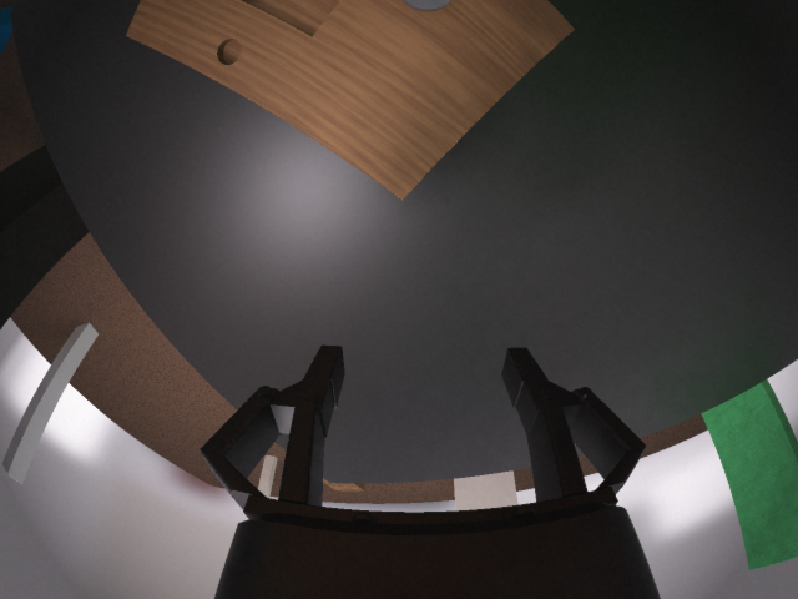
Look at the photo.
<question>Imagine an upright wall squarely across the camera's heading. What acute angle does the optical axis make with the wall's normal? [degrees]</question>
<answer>49</answer>
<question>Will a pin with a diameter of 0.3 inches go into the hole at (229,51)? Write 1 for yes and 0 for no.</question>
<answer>1</answer>
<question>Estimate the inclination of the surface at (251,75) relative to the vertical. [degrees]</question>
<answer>90</answer>
